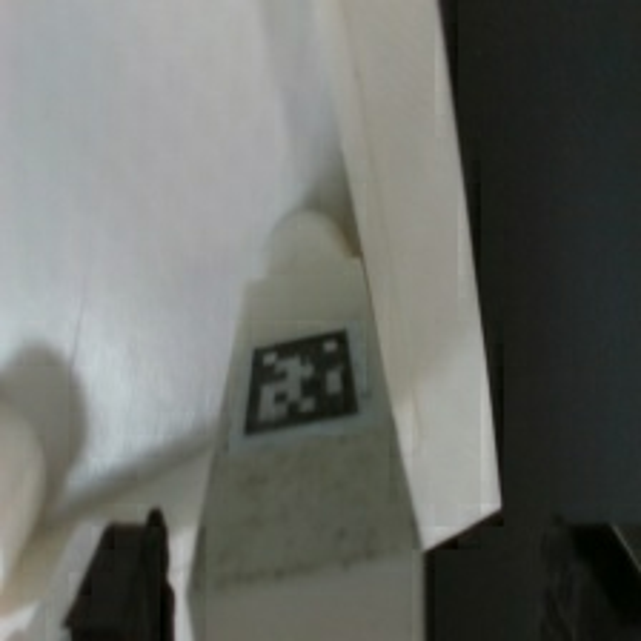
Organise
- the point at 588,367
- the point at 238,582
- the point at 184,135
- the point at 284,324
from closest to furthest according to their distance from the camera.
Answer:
the point at 238,582, the point at 284,324, the point at 184,135, the point at 588,367

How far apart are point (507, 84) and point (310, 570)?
0.361 feet

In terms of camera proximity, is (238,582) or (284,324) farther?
(284,324)

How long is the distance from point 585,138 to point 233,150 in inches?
4.24

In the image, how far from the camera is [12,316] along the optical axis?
14.6 cm

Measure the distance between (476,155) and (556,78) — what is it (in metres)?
0.026

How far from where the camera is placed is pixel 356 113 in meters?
0.109

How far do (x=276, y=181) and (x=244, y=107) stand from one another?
15 mm

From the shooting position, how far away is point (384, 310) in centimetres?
12.0

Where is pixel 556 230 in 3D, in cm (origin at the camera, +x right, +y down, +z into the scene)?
(7.4, -1.5, 14.5)

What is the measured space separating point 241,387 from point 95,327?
83 mm

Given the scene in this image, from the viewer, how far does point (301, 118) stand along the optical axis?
0.441ft

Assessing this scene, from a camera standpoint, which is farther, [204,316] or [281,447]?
[204,316]

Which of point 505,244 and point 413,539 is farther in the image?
point 505,244

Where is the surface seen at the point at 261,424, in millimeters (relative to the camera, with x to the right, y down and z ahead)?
(-11, 11, 80)

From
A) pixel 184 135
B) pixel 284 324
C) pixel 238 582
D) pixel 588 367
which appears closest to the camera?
pixel 238 582

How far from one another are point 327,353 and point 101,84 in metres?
0.087

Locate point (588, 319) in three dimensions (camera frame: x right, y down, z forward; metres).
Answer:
(0.088, 0.001, 0.152)

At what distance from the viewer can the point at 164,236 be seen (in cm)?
14.1

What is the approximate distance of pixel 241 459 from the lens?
0.246ft

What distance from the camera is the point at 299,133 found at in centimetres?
13.5

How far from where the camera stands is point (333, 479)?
0.070 metres

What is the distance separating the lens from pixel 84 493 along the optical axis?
0.527ft
